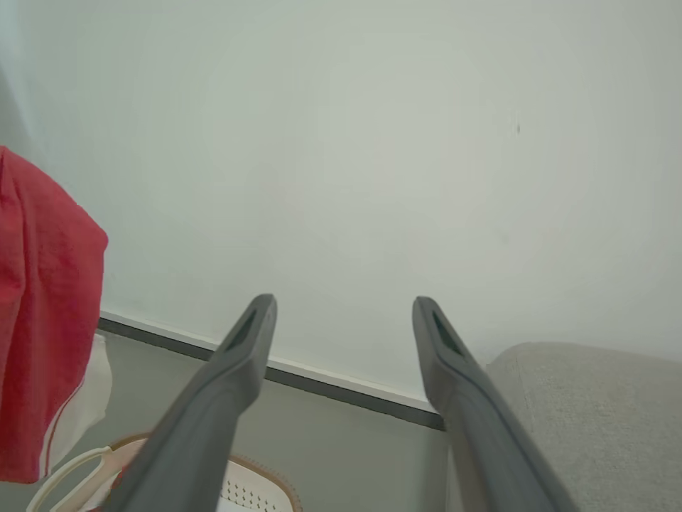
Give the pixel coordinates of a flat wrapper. This photo doesn't show any flat wrapper.
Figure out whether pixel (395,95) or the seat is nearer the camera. Pretty sure it's the seat.
